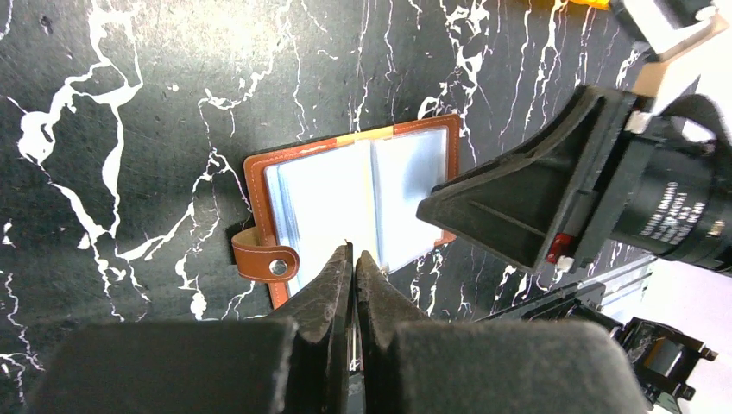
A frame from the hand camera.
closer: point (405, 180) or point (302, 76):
point (302, 76)
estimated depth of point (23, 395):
176mm
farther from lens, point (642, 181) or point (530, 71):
point (530, 71)
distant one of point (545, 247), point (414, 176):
point (414, 176)
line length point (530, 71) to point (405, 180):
160mm
